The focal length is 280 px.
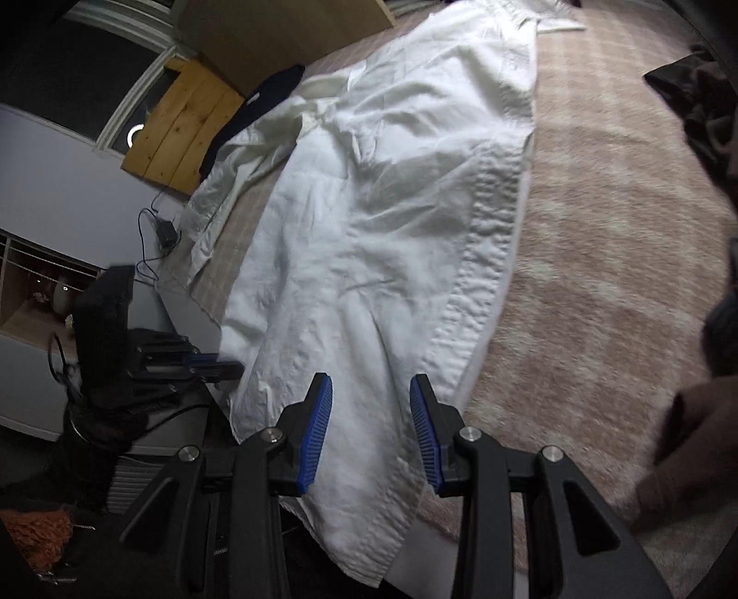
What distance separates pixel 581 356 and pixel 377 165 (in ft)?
0.589

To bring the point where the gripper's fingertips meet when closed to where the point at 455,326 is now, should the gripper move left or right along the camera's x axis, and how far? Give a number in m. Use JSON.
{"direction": "right", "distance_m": 0.045}

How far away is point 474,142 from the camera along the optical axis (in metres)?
0.164

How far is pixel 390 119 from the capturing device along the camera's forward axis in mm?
194

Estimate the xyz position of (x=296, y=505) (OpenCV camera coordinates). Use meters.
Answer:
(-0.055, 0.147, 0.170)

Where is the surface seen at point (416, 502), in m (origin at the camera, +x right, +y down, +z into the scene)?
(0.027, 0.114, 0.137)

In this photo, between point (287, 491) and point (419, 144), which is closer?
point (287, 491)

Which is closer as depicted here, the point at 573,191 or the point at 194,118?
the point at 573,191

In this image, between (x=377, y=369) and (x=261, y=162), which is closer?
(x=377, y=369)

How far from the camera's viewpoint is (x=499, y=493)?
54mm

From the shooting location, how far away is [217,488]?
0.063m

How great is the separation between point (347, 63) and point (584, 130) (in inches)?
16.25

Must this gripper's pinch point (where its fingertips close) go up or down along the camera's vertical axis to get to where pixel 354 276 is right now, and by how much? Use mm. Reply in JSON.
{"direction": "up", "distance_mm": 57}

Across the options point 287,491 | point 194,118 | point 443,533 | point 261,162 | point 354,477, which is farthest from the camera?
point 194,118

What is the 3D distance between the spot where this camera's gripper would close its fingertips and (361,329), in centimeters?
5.1

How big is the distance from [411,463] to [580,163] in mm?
210

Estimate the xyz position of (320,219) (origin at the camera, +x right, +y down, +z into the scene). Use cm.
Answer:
(-3.9, -6.9, 21.2)

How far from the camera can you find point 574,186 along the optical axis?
4.95 inches

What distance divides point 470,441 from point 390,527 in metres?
0.120

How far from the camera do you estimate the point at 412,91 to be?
0.186 m

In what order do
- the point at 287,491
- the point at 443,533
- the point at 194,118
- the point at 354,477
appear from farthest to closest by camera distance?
1. the point at 194,118
2. the point at 354,477
3. the point at 443,533
4. the point at 287,491

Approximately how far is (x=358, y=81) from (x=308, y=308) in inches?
10.41

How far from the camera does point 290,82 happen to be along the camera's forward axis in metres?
0.432

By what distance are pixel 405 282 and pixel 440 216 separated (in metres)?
0.047

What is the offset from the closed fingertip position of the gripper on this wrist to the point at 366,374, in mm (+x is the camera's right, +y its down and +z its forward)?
(-4, 4, 37)

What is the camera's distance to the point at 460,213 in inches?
6.34

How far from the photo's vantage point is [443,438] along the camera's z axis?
0.260ft
